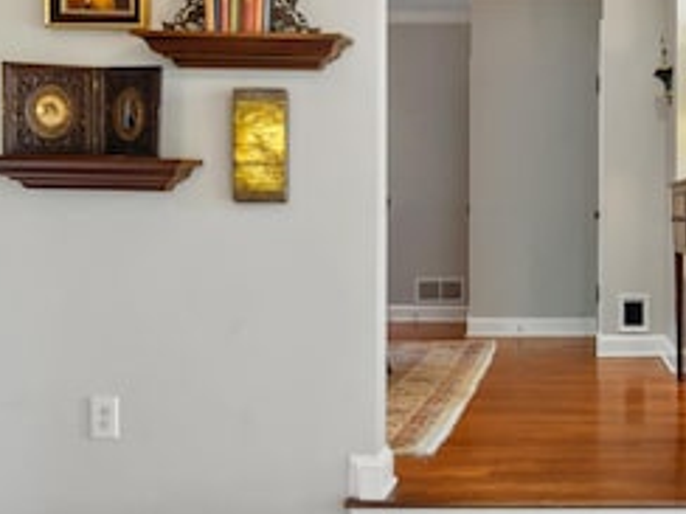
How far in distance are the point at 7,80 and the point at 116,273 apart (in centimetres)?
68

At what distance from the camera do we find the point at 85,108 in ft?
10.1

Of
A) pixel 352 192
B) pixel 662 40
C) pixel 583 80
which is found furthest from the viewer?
pixel 583 80

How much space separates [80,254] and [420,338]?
3514 millimetres

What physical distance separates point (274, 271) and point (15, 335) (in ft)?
2.79

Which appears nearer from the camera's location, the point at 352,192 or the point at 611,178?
the point at 352,192

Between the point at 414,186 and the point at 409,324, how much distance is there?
1.10 meters

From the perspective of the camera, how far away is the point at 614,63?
545cm

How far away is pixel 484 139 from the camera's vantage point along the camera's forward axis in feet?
21.4

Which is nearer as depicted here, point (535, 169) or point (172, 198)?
point (172, 198)

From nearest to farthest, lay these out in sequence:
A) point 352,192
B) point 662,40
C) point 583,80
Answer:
point 352,192
point 662,40
point 583,80

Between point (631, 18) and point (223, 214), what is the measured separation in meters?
3.41

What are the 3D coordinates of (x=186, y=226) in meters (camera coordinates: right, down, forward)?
(-0.48, -0.11, 3.14)

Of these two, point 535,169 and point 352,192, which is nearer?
point 352,192

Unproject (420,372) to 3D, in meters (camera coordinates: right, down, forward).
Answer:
(0.45, 0.63, 5.08)

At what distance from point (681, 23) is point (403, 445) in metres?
2.85

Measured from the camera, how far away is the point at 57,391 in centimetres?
326

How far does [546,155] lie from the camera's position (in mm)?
6408

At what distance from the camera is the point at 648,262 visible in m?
5.46

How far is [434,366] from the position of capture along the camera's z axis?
17.2 ft

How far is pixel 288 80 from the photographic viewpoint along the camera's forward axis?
3.03 m

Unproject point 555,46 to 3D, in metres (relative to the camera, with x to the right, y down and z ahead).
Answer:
(1.52, -1.52, 6.30)

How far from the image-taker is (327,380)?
3058 millimetres
